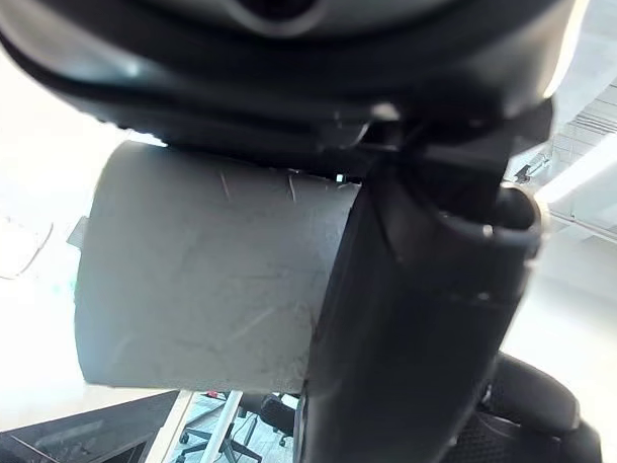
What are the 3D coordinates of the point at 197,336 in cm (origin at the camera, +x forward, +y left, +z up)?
(7.2, 2.6, -2.5)

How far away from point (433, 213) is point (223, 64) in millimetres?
41

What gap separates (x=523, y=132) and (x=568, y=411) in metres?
0.09

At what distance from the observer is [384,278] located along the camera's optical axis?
5.7 centimetres

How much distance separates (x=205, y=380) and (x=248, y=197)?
45mm

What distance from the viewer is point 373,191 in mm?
60

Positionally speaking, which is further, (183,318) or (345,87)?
(183,318)

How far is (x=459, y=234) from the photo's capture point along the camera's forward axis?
0.05m

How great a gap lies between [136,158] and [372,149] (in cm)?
5.3

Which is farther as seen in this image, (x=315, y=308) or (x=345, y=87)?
(x=315, y=308)

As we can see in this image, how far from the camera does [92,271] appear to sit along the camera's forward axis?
0.230 ft

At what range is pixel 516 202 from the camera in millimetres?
56

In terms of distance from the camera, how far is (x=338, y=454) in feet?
0.22

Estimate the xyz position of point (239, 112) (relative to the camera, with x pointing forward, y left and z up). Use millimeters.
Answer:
(56, 12, 21)

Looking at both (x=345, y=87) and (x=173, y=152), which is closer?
(x=345, y=87)

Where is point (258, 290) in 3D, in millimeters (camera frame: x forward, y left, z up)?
(74, 12, -14)

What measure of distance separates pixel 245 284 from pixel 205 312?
0.036 feet

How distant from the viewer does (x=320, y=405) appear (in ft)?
0.23

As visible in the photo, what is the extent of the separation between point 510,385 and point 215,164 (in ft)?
0.33

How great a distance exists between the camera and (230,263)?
7.4 cm

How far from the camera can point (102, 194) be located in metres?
0.07
